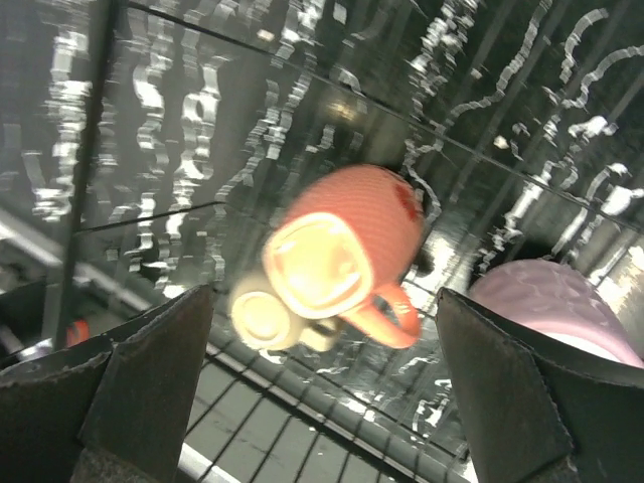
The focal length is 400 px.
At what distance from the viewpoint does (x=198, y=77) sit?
320 millimetres

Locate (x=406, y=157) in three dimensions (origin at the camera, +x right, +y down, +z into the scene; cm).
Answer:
(5.8, -6.4, 28.3)

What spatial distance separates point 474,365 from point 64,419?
9.7 centimetres

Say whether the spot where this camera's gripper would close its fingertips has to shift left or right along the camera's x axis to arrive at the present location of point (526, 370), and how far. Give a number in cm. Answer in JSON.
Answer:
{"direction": "right", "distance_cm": 4.4}

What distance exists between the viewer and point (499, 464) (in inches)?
3.73

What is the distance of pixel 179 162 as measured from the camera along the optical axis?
347 mm

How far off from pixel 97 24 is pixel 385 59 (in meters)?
0.178

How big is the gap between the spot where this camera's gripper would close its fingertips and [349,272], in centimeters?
3.7

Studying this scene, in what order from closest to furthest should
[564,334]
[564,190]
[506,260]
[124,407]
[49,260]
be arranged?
1. [124,407]
2. [564,334]
3. [564,190]
4. [506,260]
5. [49,260]

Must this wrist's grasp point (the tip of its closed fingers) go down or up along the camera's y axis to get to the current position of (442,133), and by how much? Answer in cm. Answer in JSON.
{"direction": "up", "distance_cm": 9.7}

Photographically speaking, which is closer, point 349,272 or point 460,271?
point 349,272

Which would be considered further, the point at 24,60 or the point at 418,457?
the point at 24,60

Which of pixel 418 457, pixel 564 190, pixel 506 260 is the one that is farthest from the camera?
pixel 418 457

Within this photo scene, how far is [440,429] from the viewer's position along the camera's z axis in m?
0.333

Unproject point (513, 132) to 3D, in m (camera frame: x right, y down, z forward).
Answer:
(0.123, -0.075, 0.257)

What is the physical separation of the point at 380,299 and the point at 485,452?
0.213 meters

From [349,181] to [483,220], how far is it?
0.116 metres

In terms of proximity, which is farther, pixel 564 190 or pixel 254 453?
pixel 254 453

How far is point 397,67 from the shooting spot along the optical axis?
0.885 ft

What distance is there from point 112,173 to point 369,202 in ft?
0.954

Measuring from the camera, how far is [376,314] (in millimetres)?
208

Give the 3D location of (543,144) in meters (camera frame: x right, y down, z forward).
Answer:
(0.141, -0.066, 0.253)

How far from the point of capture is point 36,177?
410 millimetres

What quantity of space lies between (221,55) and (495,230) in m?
0.247

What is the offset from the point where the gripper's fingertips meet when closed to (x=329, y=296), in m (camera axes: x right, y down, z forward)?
(0.003, 0.005, 0.041)

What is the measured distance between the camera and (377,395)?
34.5 centimetres

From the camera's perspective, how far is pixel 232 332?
14.97 inches
